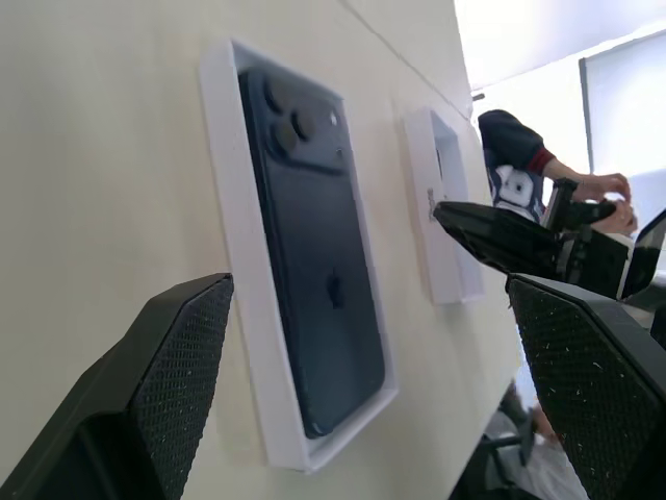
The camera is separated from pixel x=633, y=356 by 2.4 inches.
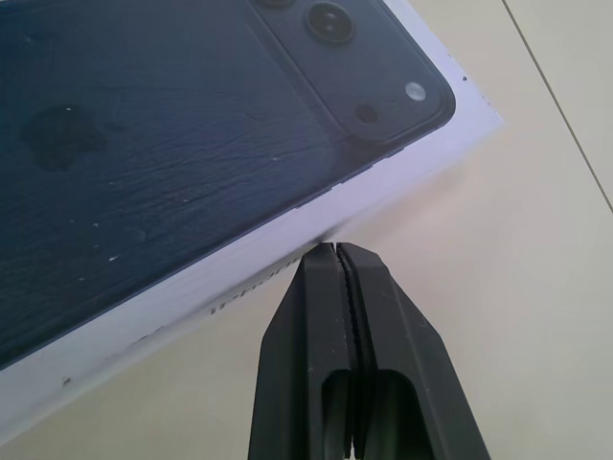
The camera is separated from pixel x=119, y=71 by 3.6 inches.
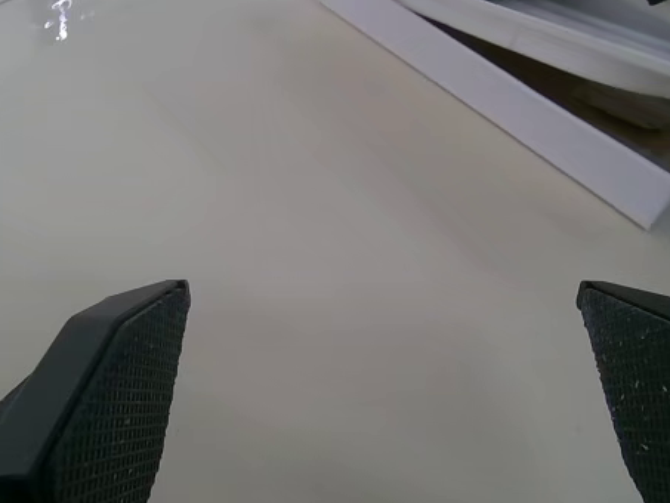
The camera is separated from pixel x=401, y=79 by 10.8 inches.
